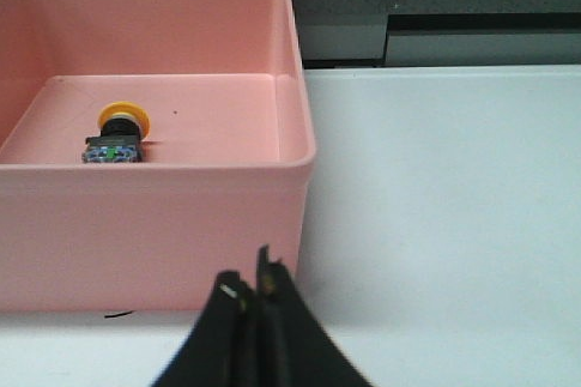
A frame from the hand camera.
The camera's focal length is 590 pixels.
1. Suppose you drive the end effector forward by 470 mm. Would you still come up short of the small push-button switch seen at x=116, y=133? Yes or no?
no
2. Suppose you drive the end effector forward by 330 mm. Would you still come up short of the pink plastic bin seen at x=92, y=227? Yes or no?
no
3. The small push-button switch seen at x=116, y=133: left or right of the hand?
left
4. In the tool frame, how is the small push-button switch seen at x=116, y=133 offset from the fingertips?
left: 96 mm, down: 65 mm, forward: 304 mm
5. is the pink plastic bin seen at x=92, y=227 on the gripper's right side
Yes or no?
no
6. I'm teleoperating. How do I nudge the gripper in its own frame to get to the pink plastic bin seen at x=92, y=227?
left: 76 mm, down: 62 mm, forward: 154 mm
